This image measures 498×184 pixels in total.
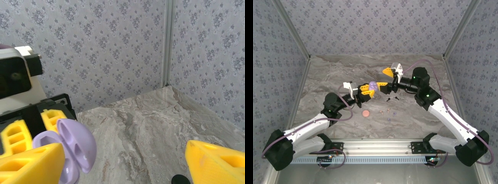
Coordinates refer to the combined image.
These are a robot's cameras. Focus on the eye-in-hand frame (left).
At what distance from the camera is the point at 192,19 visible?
2.104 feet

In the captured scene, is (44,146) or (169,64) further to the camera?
(169,64)

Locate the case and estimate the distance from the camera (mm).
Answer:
[74, 147], 107 mm

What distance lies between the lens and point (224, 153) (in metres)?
0.071

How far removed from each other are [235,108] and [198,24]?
14.66 inches

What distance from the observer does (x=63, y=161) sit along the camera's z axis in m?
0.094

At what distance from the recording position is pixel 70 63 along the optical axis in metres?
0.672

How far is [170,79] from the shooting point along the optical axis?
0.890 m

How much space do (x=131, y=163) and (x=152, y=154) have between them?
0.078 m

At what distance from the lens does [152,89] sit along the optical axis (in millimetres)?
929

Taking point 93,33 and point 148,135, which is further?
point 93,33

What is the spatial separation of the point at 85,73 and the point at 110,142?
350 millimetres

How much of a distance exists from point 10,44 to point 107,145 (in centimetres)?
52.1

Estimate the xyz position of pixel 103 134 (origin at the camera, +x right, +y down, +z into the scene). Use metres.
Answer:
(-0.078, 0.168, 0.589)

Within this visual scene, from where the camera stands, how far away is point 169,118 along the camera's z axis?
634 millimetres

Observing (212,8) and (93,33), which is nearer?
(212,8)

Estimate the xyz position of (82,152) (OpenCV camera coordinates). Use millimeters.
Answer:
(-29, 43, 105)

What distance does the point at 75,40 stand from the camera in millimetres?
639
